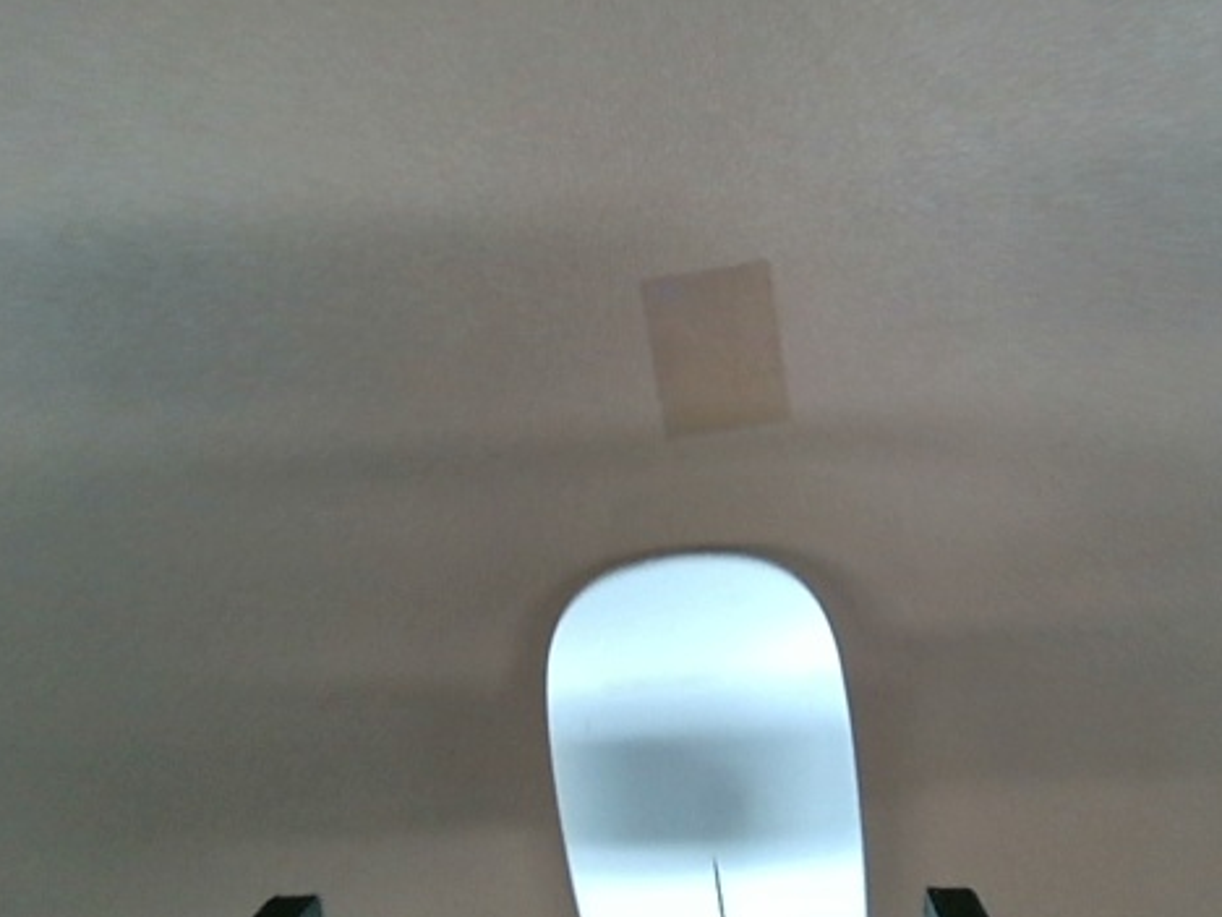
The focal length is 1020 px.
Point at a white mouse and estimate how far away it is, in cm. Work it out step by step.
Pixel: (698, 714)
Opposite edges: (561, 813), (854, 780)
Size in pixels = sqrt((854 - 561)^2 + (813 - 780)^2) = 295 px
Physical size ≈ 6.1 cm
Depth = focal length * physical size / size in pixels = 1020 * 6.1 / 295 = 21.1 cm
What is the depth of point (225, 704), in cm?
20.9
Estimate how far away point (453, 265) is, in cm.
18.3
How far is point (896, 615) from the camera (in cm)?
20.5
